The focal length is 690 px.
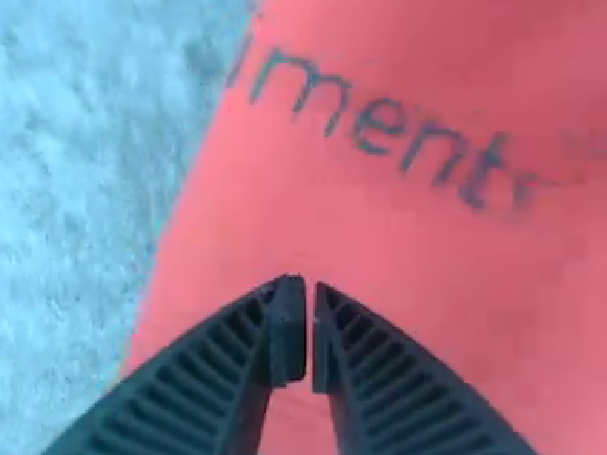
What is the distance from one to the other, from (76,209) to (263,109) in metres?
0.07

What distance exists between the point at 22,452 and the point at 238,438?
0.647 ft

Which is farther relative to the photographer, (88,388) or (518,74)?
(88,388)

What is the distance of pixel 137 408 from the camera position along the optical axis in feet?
0.32

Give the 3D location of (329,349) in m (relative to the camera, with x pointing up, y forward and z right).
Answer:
(-0.020, 0.116, 0.004)

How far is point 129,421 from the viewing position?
0.09 m

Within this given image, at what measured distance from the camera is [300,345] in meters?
0.12

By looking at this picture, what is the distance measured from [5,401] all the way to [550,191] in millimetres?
202

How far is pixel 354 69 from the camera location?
0.680ft

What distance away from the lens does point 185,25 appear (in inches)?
8.20

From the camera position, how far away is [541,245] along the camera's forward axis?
8.37 inches

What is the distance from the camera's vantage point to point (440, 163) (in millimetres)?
211

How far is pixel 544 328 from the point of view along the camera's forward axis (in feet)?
0.71

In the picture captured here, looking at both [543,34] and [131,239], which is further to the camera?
[131,239]

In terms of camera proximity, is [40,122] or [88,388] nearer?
[40,122]

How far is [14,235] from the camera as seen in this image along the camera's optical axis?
23.7 centimetres

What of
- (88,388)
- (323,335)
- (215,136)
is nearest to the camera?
(323,335)

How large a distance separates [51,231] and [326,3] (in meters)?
0.12

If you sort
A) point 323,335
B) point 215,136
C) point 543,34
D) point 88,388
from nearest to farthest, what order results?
point 323,335, point 543,34, point 215,136, point 88,388

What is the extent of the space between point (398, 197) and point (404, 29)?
0.05 meters

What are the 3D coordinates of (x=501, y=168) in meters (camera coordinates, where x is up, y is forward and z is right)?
(0.018, 0.209, 0.061)

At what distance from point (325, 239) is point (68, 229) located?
0.09m

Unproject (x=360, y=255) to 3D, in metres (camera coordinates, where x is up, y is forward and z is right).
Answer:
(-0.009, 0.214, 0.018)
